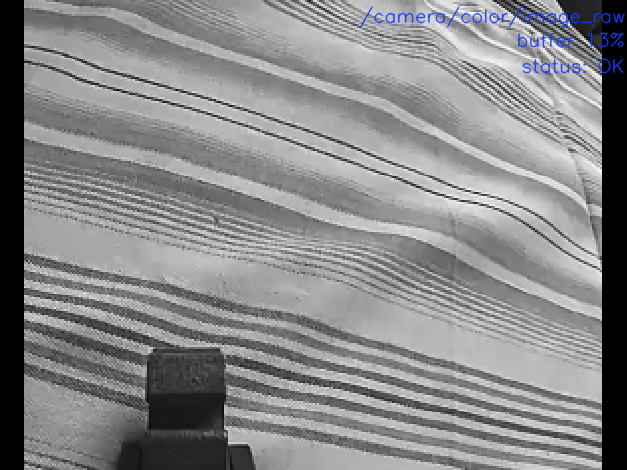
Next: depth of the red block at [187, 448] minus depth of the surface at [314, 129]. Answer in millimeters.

roughly -102 mm

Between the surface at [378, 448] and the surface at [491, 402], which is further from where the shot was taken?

the surface at [491, 402]

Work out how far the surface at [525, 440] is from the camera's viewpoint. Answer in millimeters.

roughly 164 mm

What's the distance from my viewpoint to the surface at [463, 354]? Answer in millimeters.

roughly 170 mm

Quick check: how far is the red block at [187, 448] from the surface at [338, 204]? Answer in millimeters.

roughly 105 mm

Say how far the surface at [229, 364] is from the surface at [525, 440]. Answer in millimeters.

roughly 103 mm

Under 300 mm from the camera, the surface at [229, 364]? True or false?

true

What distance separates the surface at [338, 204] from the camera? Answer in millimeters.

roughly 182 mm

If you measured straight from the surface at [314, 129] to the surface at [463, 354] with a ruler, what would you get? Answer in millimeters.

roughly 93 mm

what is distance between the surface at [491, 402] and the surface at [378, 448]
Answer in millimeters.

roughly 48 mm

